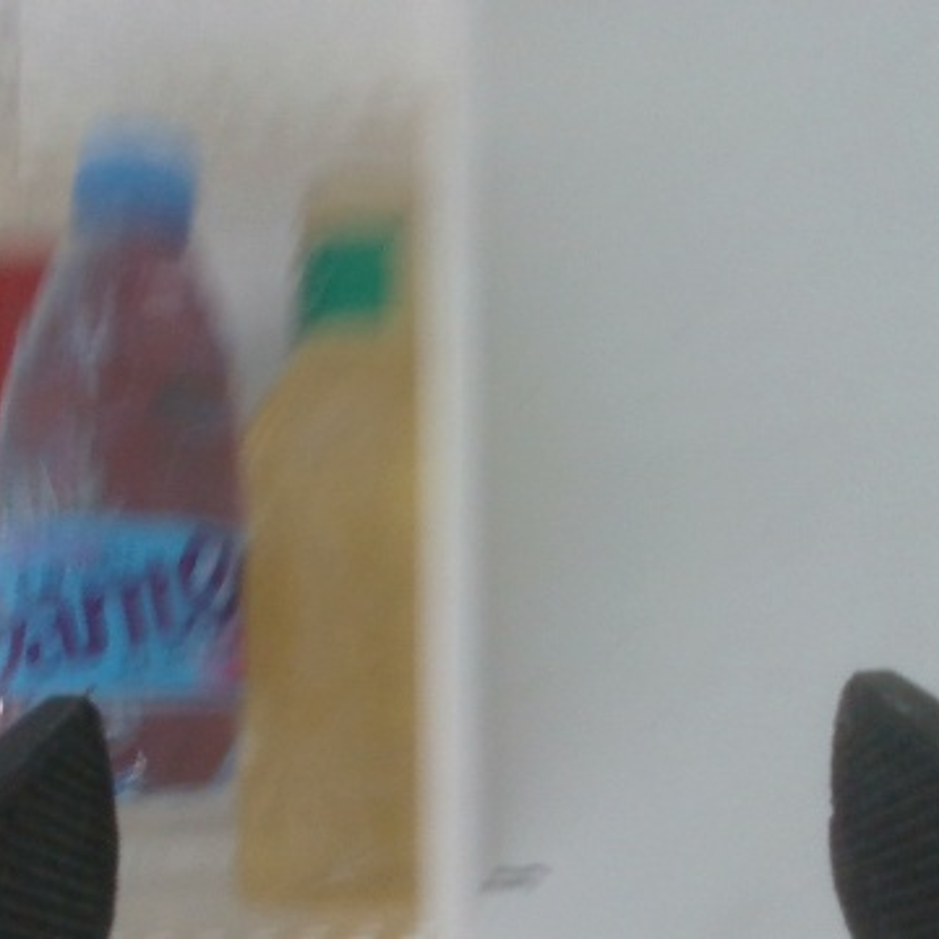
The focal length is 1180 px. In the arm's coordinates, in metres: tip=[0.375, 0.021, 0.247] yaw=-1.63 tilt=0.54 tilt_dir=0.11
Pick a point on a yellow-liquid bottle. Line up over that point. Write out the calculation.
Yellow-liquid bottle: pixel (335, 627)
Spot straight below the gripper: (540, 705)
Offset right in the picture ≈ -0.045 m
Offset up in the picture ≈ 0.022 m
Picture right, in the arm's axes = (cos(yaw), sin(yaw)) = (cos(-1.63), sin(-1.63)) = (-0.059, -0.998)
Picture up, in the arm's axes = (-sin(yaw), cos(yaw)) = (0.998, -0.059)
Move = offset right · picture right + offset up · picture up = -0.045 · (-0.059, -0.998) + 0.022 · (0.998, -0.059) = (0.025, 0.044) m
Goal = tip + move = (0.375, 0.021) + (0.025, 0.044) = (0.400, 0.065) m
Distance to move = √(0.025² + 0.044²) = 0.051 m
Lined up already (within 0.02 m)? 0.051 ≥ 0.02, so no
